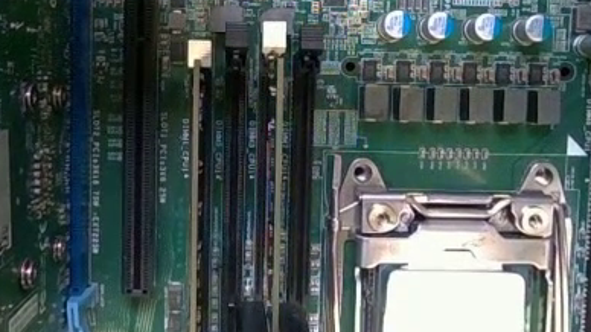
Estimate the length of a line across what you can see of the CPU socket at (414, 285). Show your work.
Physical size ≈ 7.5 cm
Opposite edges: (326, 283), (571, 289)
Size in pixels = sqrt((571 - 326)^2 + (289 - 283)^2) = 245 px
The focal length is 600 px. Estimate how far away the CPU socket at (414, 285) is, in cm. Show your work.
Depth = focal length * physical size / size in pixels = 600 * 7.5 / 245 = 18.4 cm
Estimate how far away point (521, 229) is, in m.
0.180
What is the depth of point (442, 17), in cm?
17.4
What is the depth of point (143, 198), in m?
0.182
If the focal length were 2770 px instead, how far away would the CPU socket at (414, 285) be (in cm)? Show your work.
Depth = focal length * physical size / size in pixels = 2770 * 7.5 / 245 = 84.8 cm
